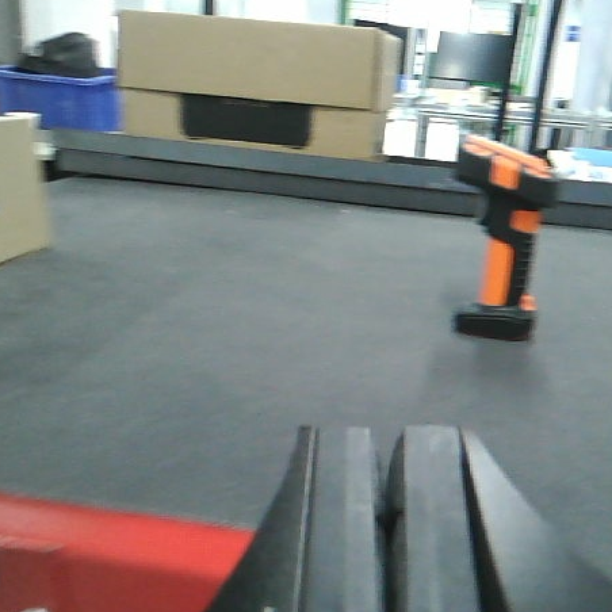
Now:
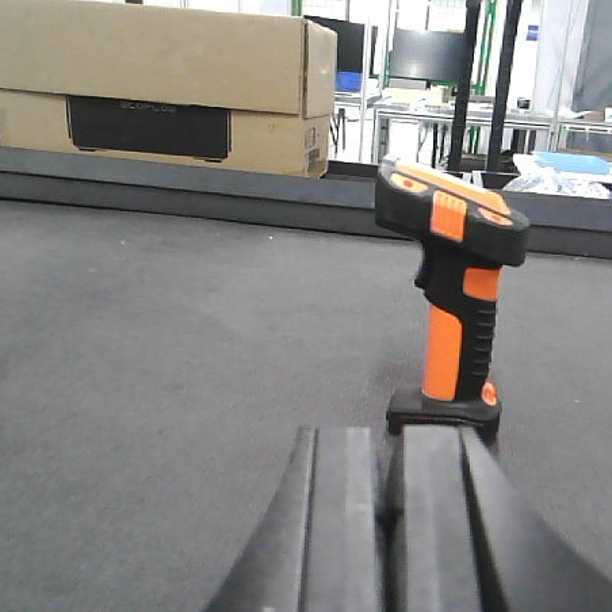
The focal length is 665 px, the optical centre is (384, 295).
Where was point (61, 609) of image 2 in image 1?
[241, 480]
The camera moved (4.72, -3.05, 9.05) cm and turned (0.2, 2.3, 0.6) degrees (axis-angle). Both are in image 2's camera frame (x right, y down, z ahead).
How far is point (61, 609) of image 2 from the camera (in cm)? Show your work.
Same point in image 1: (241, 480)
Lens distortion: small
Corrected for the turn = (241, 480) rotated by (-0.2, -2.3, -0.6) degrees = (215, 486)
Parallax in x = 215 - 61 = 154 px
Pixels from centre = 215 - 384 = -169 px
Depth = (focal length * move right - pixels from centre * move ahead) / parallax = (665 * 4.72 - (-169) * 9.05) / 154 = (3138.8 - (-1529.45)) / 154 = 4668.25 / 154 = 30.3 cm
